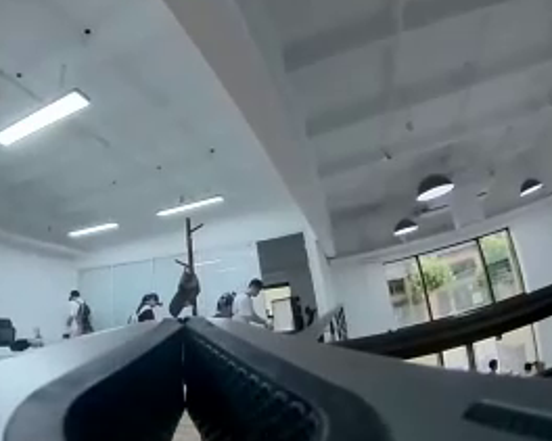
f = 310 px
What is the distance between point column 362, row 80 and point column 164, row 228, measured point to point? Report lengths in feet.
13.4
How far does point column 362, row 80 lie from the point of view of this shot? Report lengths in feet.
12.2
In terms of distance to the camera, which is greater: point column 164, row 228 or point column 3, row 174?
point column 164, row 228
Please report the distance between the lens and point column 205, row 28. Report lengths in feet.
3.2
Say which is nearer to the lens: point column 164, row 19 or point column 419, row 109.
point column 164, row 19
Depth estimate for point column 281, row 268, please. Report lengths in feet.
17.8
